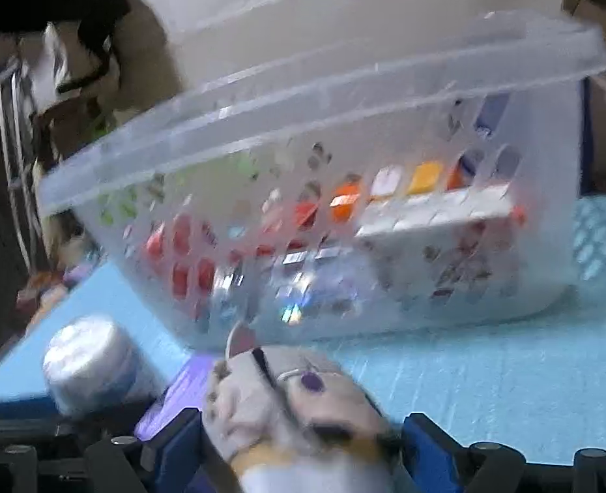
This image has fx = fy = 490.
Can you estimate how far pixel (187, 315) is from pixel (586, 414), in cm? About 20.3 cm, straight-line.
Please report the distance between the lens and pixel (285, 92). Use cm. Its depth is about 16.8 cm.
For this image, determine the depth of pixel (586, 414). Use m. Somewhere near 0.153 m.
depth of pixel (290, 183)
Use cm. Approximately 19.5 cm.
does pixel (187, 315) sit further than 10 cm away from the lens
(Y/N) Y.
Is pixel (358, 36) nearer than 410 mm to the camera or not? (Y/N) N.
